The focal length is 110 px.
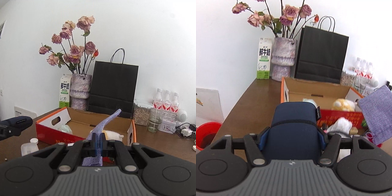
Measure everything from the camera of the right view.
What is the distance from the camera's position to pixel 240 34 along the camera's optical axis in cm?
58.4

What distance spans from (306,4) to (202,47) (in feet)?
2.525

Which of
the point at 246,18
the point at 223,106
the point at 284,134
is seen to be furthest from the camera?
the point at 223,106

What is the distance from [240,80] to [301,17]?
0.560 metres

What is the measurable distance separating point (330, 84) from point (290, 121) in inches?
16.31

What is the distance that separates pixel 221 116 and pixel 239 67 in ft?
1.602

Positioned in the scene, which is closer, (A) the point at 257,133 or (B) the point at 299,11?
(A) the point at 257,133

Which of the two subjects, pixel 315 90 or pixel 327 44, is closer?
pixel 315 90

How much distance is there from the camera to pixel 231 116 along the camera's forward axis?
30.4cm

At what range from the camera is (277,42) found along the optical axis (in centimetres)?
52.6

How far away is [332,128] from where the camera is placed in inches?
11.07

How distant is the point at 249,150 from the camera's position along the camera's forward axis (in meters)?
0.069

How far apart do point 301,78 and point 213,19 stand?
0.764m

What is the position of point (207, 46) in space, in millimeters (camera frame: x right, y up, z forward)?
(-631, 383, 584)

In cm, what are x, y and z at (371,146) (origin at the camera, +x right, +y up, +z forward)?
(6.2, -3.8, 6.9)

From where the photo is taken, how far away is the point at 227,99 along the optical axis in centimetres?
78.4

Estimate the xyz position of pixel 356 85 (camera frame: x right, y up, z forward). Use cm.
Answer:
(38.6, 8.1, 62.4)

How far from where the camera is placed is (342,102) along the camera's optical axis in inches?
14.10

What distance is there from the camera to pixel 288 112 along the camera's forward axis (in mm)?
134

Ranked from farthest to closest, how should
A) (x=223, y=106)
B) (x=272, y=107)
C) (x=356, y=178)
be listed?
(x=223, y=106) > (x=272, y=107) > (x=356, y=178)

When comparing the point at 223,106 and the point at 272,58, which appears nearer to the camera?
the point at 272,58

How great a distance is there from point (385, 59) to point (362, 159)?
3.294 ft

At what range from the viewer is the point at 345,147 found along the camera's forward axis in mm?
91
